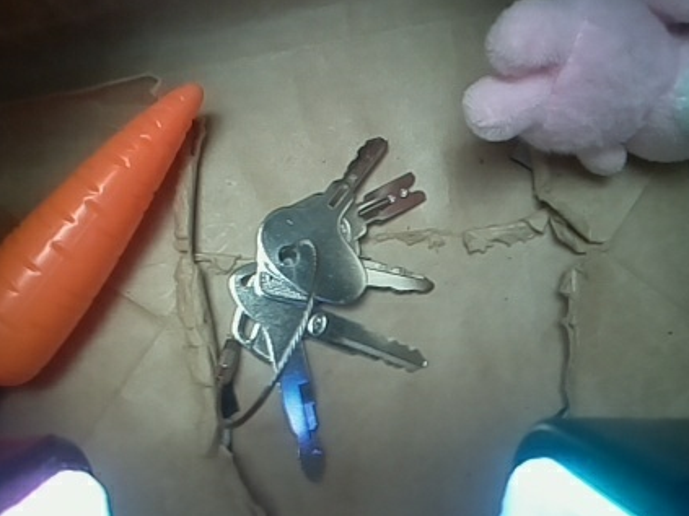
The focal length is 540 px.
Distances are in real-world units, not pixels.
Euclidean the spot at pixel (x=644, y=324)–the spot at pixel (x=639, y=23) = 8.3 cm.
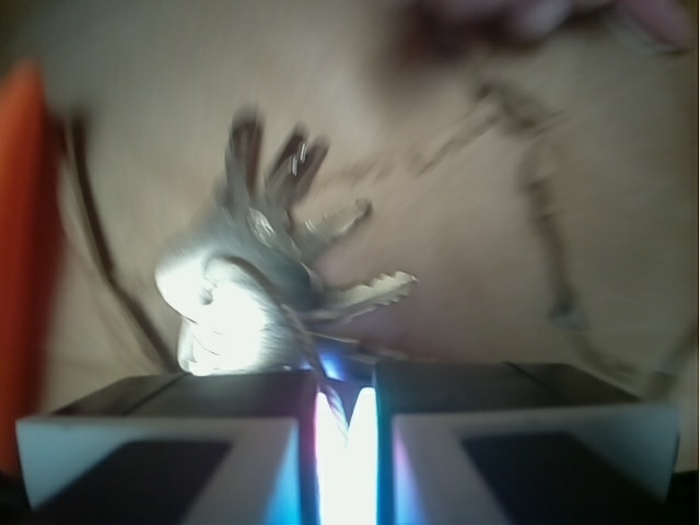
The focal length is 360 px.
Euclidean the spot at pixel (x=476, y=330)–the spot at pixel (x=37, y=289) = 10.9 cm.
